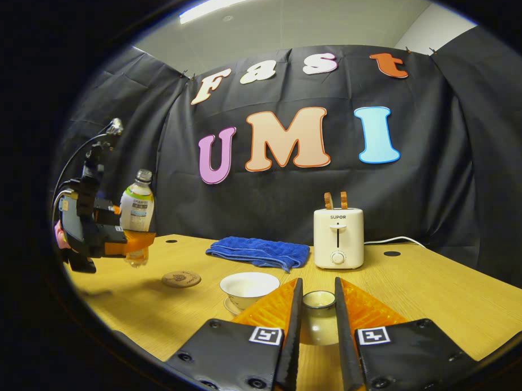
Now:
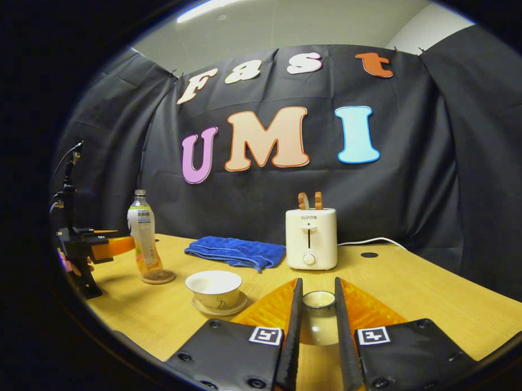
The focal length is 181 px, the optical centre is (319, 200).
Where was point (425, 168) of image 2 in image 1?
[443, 168]
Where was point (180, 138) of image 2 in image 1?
[197, 138]
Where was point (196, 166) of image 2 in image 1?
[214, 166]
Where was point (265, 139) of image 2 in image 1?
[286, 139]
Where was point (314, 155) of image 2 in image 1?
[335, 155]
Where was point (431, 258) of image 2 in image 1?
[450, 257]
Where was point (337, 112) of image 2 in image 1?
[356, 112]
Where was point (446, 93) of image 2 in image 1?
[460, 93]
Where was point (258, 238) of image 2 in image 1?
[281, 238]
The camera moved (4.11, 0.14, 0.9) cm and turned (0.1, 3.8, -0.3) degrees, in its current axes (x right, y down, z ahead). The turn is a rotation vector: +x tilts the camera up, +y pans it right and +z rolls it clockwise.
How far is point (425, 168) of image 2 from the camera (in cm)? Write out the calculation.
Same point in image 1: (443, 168)
Lens distortion: too large to triangulate
Depth: about 64.4 cm
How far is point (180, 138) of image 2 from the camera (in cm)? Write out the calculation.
Same point in image 1: (197, 138)
Lens distortion: too large to triangulate
Depth: about 80.2 cm
